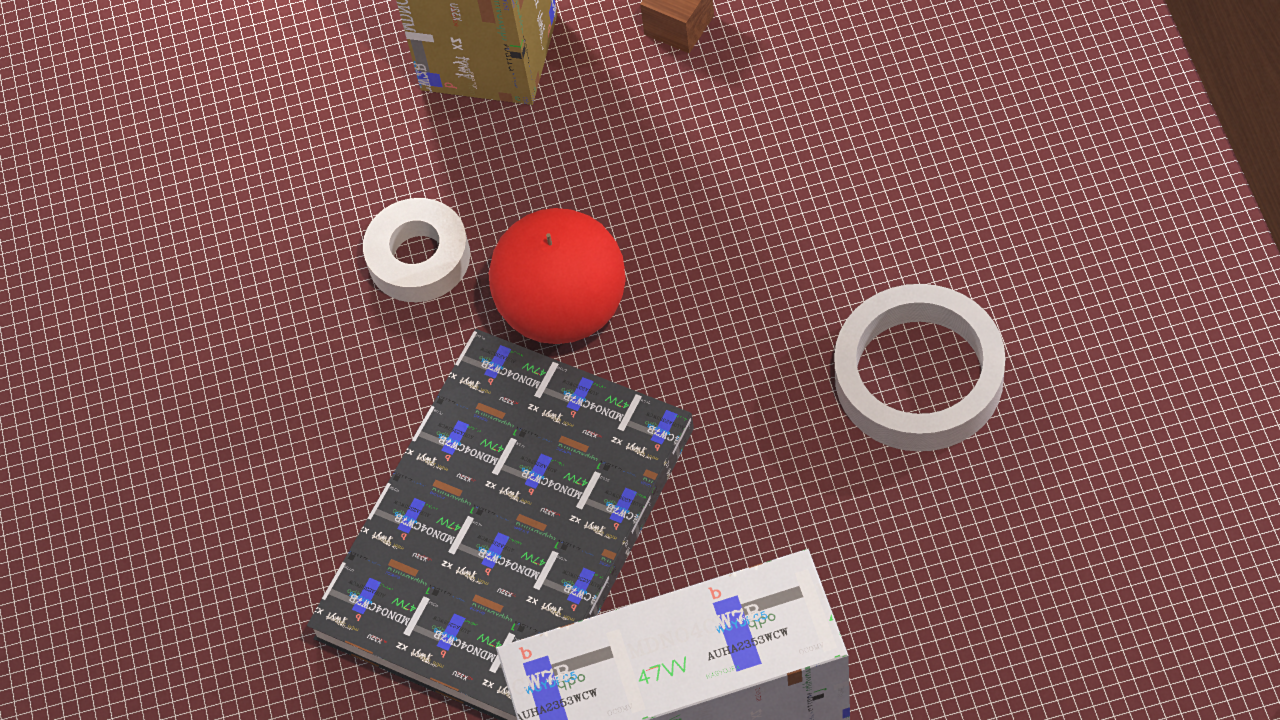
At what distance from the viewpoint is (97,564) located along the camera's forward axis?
1556 mm

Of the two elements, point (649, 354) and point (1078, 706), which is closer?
point (1078, 706)

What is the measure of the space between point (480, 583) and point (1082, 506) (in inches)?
14.02

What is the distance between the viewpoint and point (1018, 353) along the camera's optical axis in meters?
1.574

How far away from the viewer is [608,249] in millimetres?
1559

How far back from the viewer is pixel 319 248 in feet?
5.414

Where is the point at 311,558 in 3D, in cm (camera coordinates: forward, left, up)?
(154.7, 19.6, -11.9)

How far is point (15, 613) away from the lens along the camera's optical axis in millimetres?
1545

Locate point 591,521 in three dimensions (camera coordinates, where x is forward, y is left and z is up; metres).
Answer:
(1.520, 0.028, -0.095)

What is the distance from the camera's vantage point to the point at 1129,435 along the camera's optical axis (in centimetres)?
154.2

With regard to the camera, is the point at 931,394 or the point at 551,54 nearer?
the point at 931,394

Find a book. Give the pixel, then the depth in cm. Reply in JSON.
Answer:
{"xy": [500, 520], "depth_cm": 152.5}

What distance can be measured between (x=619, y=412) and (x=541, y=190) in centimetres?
18.2

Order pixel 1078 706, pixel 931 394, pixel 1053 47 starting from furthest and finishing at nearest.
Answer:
pixel 1053 47 → pixel 931 394 → pixel 1078 706

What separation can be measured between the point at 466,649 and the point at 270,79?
0.444 meters

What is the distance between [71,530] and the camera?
156.9 centimetres

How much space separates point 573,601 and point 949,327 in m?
0.292

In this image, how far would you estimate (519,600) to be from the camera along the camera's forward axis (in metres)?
1.500
